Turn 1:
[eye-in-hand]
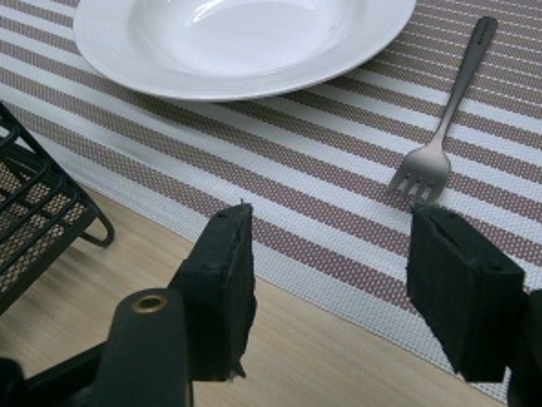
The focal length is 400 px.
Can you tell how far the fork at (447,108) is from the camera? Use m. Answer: 0.211 meters
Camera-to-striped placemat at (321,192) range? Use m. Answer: 0.195 meters
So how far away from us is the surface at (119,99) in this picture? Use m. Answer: 0.255 meters
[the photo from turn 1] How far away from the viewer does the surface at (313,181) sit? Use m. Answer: 0.200 meters
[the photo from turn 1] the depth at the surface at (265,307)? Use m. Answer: 0.165 meters
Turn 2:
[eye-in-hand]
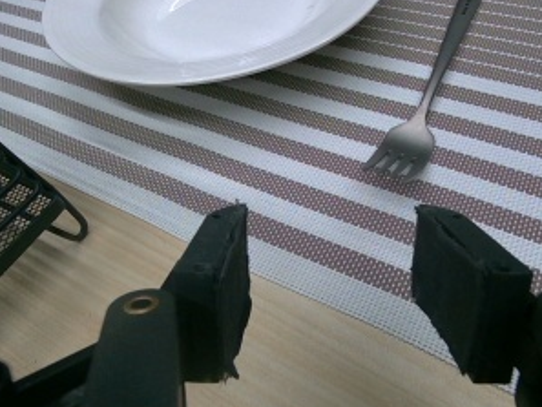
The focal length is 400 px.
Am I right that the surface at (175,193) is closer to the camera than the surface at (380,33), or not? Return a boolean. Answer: true
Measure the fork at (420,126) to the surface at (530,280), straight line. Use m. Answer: 0.138 meters
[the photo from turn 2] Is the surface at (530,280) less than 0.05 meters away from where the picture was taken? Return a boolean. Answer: false
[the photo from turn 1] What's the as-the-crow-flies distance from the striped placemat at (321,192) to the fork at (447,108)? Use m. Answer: 0.087 meters
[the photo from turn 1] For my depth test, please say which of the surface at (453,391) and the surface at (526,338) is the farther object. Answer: the surface at (453,391)
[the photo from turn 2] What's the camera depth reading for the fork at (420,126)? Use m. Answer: 0.189 meters
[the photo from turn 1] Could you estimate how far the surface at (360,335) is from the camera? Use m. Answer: 0.154 meters
